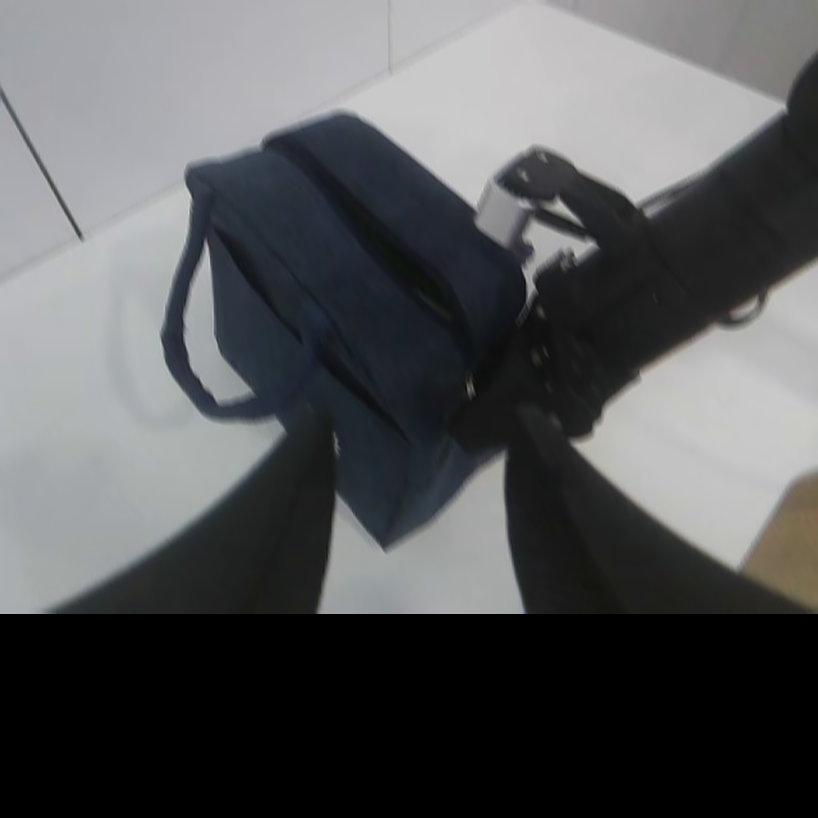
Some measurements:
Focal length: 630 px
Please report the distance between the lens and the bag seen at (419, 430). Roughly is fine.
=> 300 mm.
